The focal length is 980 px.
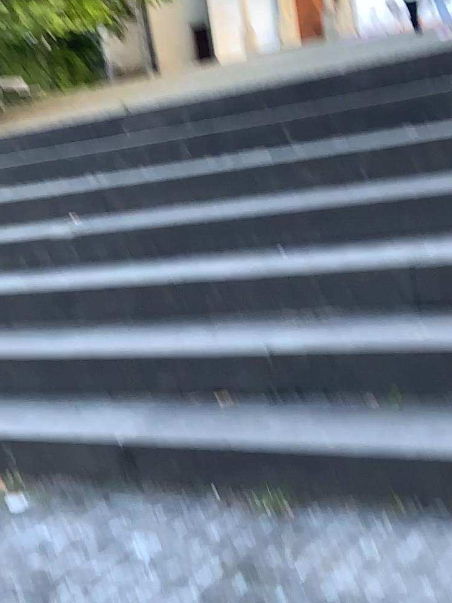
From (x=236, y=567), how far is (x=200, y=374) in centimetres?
88

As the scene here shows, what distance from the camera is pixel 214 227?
12.4 ft

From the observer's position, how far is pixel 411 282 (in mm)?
2912

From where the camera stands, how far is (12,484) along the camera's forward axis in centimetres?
302

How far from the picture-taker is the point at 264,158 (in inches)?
161

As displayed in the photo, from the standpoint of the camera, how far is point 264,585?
2096mm

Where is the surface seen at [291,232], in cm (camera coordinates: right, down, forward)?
(24, -25, 349)

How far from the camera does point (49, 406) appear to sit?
3.22 metres

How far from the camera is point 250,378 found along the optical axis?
2870 millimetres

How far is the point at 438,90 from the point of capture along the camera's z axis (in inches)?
156

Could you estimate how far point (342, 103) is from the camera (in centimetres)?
426

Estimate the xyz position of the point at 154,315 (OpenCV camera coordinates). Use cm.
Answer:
(-25, 5, 342)

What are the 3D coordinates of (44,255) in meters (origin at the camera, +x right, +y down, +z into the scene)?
(-0.78, -0.20, 4.21)
